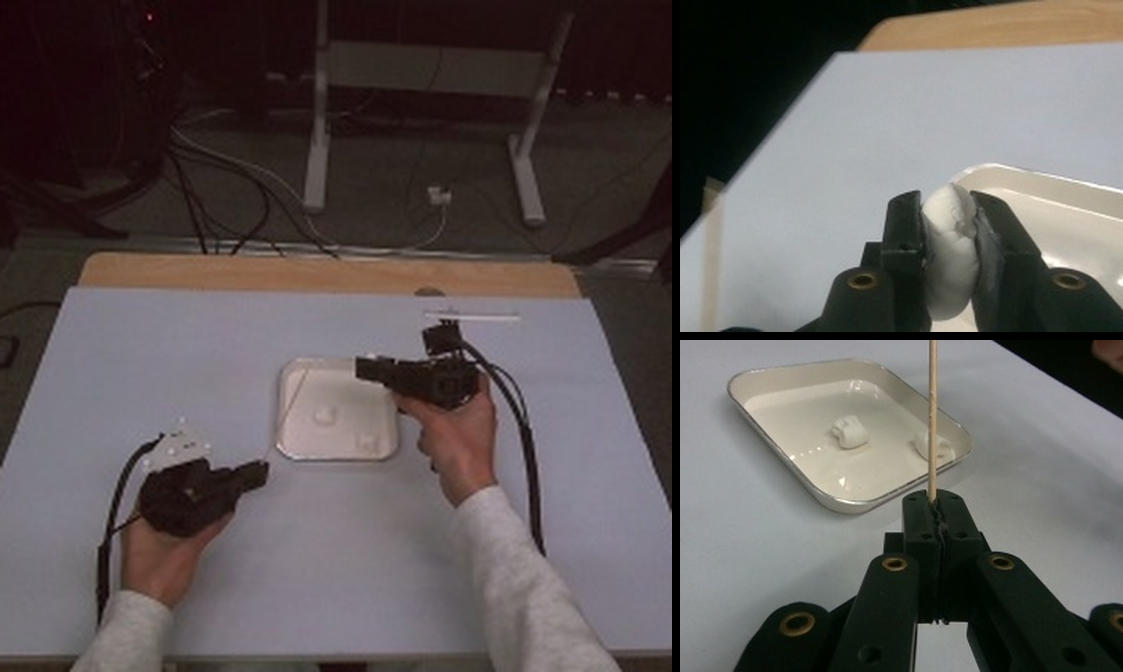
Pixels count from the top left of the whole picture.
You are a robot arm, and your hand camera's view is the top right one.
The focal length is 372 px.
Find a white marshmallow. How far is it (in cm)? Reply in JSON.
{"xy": [948, 251], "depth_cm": 9.0}
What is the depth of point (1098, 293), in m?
0.068
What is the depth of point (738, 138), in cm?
88.2
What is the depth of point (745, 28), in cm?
84.6
